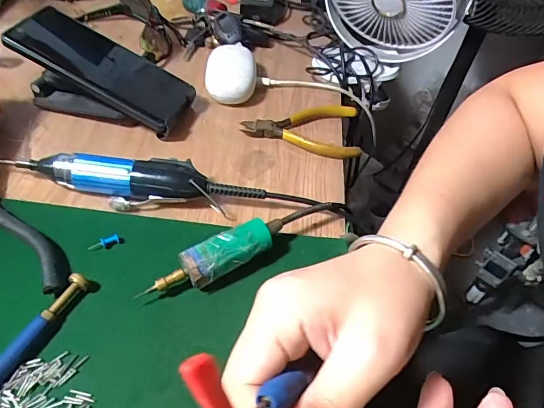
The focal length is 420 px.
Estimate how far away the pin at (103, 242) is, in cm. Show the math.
Edges: (87, 249), (121, 238)
Actual size across the view ~ 2.7 cm
Size in the image = sqrt((121 - 87)**2 + (249 - 238)**2) = 36 px
Distance = focal length * actual size / size in the image = 420 * 2.7 / 36 = 31.5 cm
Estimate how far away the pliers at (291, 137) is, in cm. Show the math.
Edges: (240, 129), (356, 115)
Actual size across the view ~ 12.4 cm
Size in the image = sqrt((356 - 240)**2 + (129 - 115)**2) = 117 px
Distance = focal length * actual size / size in the image = 420 * 12.4 / 117 = 44.5 cm
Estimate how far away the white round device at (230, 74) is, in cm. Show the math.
Edges: (230, 44), (230, 105)
Actual size across the view ~ 7.0 cm
Size in the image = 105 - 44 = 61 px
Distance = focal length * actual size / size in the image = 420 * 7.0 / 61 = 48.2 cm
